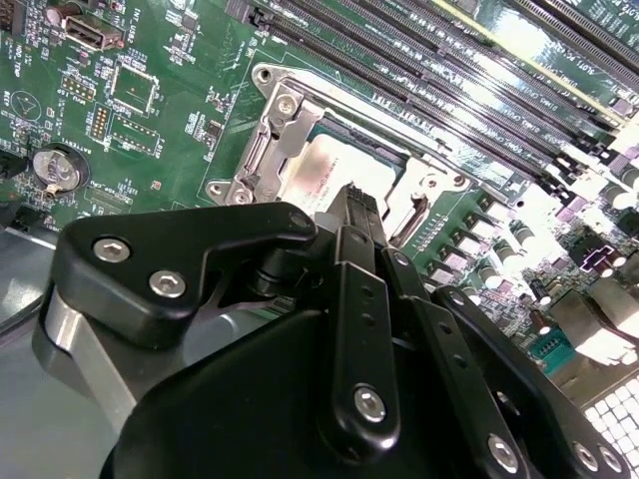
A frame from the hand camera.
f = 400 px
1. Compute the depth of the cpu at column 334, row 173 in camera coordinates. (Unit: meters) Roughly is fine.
Around 0.17 m.
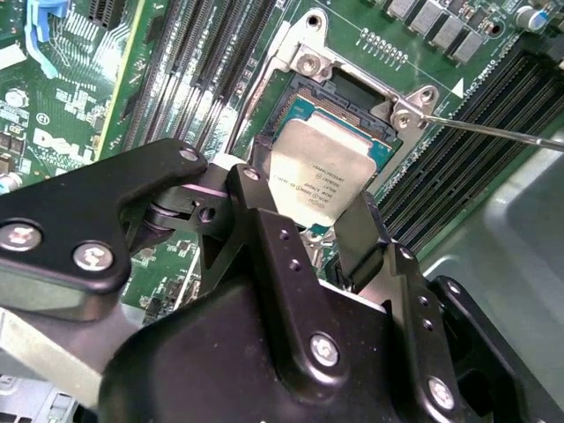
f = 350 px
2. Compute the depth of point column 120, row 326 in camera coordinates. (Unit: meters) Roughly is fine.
Around 0.06 m.
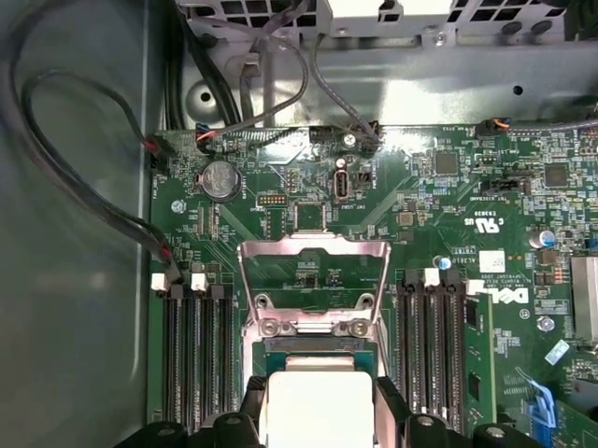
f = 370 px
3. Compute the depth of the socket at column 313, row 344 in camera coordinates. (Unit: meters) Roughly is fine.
Around 0.15 m.
